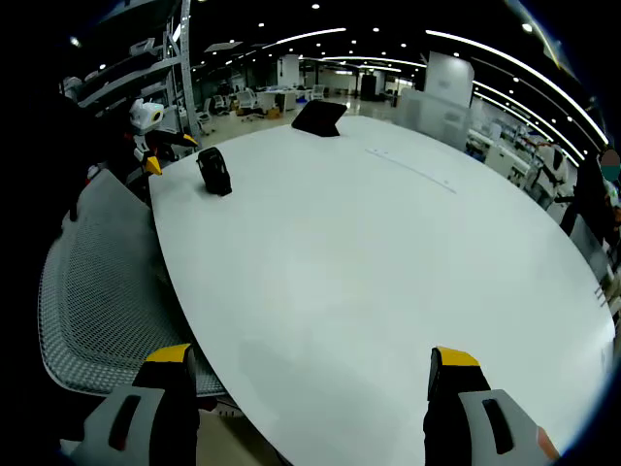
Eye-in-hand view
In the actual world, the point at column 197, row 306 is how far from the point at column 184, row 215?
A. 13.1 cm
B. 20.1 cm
B
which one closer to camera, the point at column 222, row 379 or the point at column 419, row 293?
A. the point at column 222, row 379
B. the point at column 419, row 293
A
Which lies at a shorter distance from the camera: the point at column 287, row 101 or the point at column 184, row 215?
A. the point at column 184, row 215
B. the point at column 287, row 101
A
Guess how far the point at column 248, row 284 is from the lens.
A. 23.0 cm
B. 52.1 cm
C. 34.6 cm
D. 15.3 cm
A
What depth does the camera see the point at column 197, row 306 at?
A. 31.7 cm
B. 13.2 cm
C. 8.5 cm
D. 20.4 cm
D
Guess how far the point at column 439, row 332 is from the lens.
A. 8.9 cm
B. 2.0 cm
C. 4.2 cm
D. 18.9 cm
D
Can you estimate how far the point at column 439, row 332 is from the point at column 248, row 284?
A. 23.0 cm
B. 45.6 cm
A
